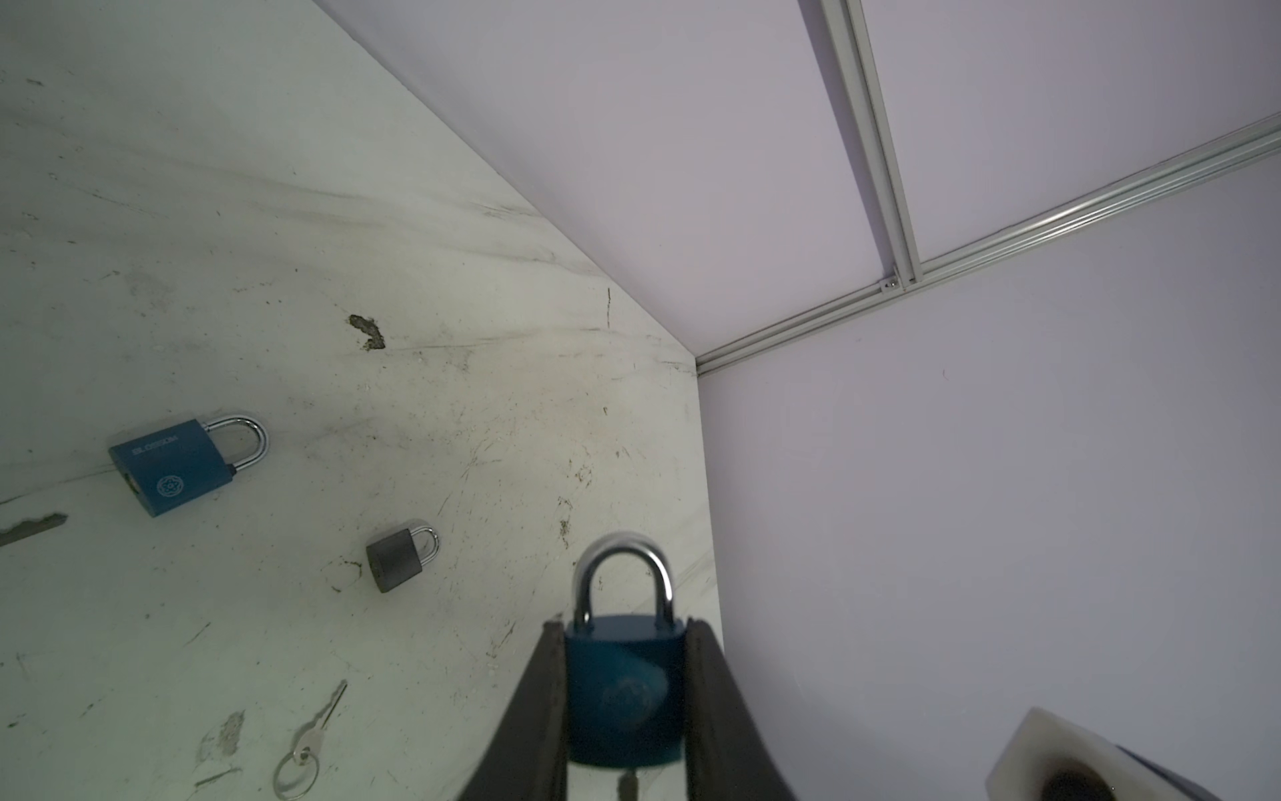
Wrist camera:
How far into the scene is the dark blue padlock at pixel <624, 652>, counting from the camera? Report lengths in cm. 8
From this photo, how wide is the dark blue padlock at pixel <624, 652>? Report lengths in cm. 2
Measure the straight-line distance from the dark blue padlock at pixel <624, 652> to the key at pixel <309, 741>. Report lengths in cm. 29
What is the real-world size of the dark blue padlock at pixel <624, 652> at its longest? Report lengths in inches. 2
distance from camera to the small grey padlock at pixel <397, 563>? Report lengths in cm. 32
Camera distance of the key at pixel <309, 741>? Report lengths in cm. 26
